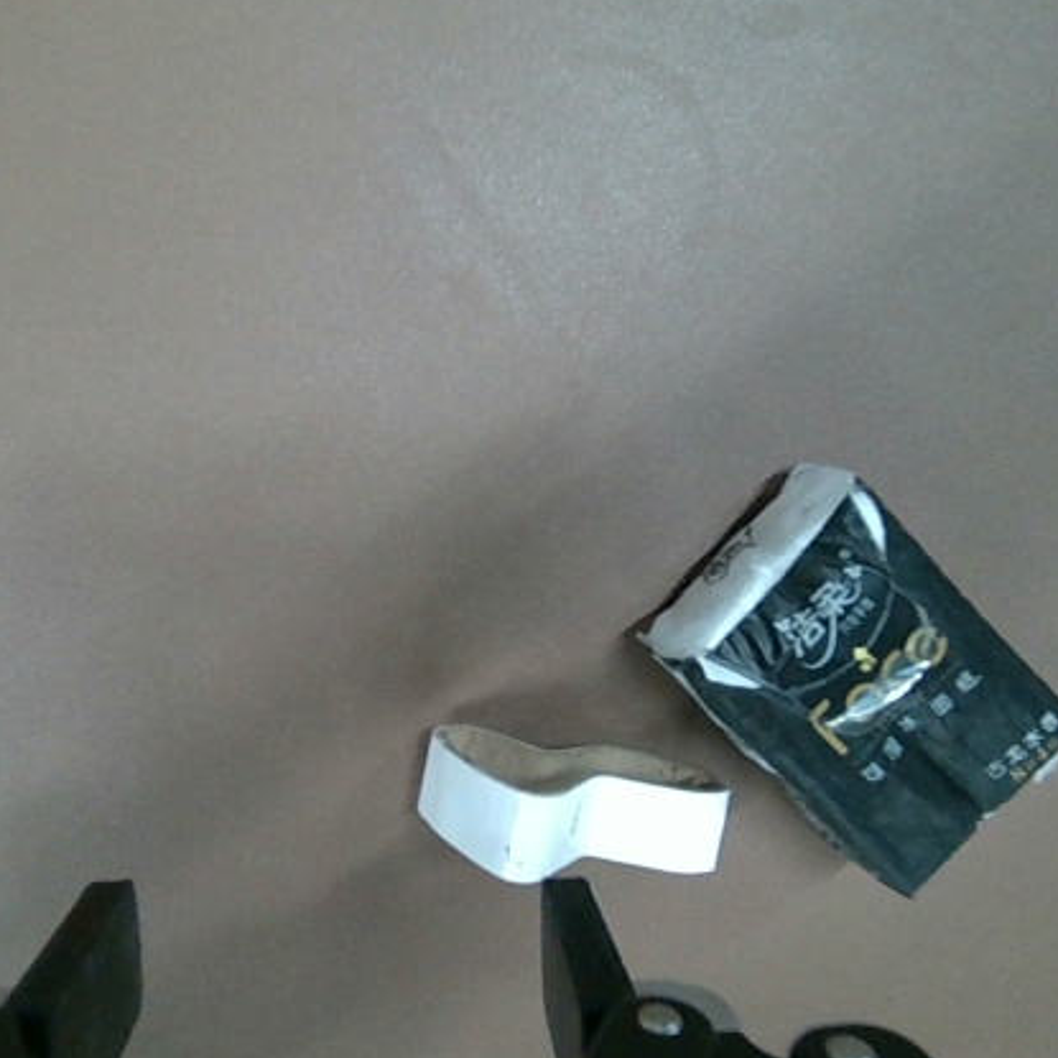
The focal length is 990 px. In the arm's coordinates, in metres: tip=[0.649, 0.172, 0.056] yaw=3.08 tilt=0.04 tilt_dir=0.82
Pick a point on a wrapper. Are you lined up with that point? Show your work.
Wrapper: at (862, 684)
Spot straight below the gripper: (358, 789)
Gap right in the picture ≈ 0.098 m
Gap up in the picture ≈ 0.032 m
Picture right, in the arm's axes = (cos(yaw), sin(yaw)) = (cos(3.08), sin(3.08)) = (-0.998, 0.062)
Picture up, in the arm's axes = (-sin(yaw), cos(yaw)) = (-0.062, -0.998)
Move = gap right * picture right + gap up * picture up = 0.098 * (-0.998, 0.062) + 0.032 * (-0.062, -0.998) = (-0.100, -0.026) m
Target = tip + move = (0.649, 0.172) + (-0.100, -0.026) = (0.549, 0.146) m
Length of the move = sqrt((-0.100)^2 + (-0.026)^2) = 0.103 m
Lined up (within 0.02 m)? 0.103 >= 0.02, so no
